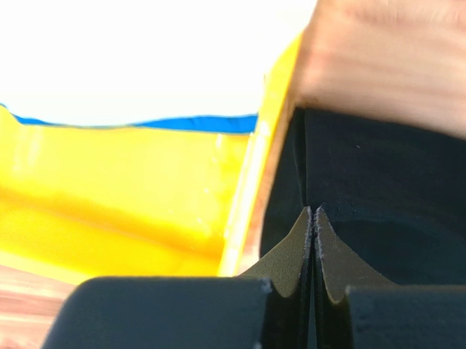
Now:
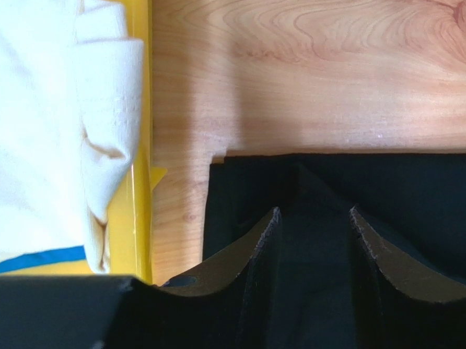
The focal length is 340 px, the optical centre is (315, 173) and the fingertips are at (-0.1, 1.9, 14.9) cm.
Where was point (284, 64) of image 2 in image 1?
[377, 25]
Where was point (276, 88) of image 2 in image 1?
[368, 40]
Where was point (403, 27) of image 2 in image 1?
[458, 13]
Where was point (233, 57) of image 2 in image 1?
[346, 14]
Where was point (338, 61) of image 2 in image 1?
[412, 29]
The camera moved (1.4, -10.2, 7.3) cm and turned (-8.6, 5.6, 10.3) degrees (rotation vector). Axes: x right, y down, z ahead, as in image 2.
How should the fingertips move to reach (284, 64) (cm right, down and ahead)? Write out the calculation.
Match in image 1: (377, 25)
Lens distortion: small
Corrected for the turn = (377, 25) rotated by (8.6, -5.6, -10.3) degrees = (313, -45)
Shift in y = -45 - 64 = -109 px
Pixels from centre = -45 - 173 = -218 px
Depth = (focal length × move down - pixels from centre × move ahead) / shift = (340 × (-10.2) - (-218) × 7.3) / (-109) = (-3468 - (-1591.4)) / (-109) = -1876.6 / (-109) = 17.2 cm
Right of the camera = (x - centre x) × depth / focal length = (284 - 315) × 17.2 / 340 = -1.6 cm
Down from the camera = (y - centre y) × depth / focal length = (64 - 173) × 17.2 / 340 = -5.5 cm
From the fingertips = (right, down, depth) - fingertips = (-1.6, -5.5, 17.2) - (-0.1, 1.9, 14.9) = (-1.5, -7.4, 2.3) cm
Would closing now pinch that exact spot? no
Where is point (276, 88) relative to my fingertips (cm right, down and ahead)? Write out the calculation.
Match in image 1: (368, 40)
Lens distortion: small
Corrected for the turn = (368, 40) rotated by (8.6, -5.6, -10.3) degrees = (306, -27)
Shift in y = -27 - 88 = -115 px
Pixels from centre = -27 - 173 = -200 px
Depth = (focal length × move down - pixels from centre × move ahead) / shift = (340 × (-10.2) - (-200) × 7.3) / (-115) = (-3468 - (-1460)) / (-115) = -2008 / (-115) = 17.5 cm
Right of the camera = (x - centre x) × depth / focal length = (276 - 315) × 17.5 / 340 = -2.0 cm
Down from the camera = (y - centre y) × depth / focal length = (88 - 173) × 17.5 / 340 = -4.4 cm
From the fingertips = (right, down, depth) - fingertips = (-2.0, -4.4, 17.5) - (-0.1, 1.9, 14.9) = (-1.9, -6.3, 2.6) cm
Would closing now pinch that exact spot? no
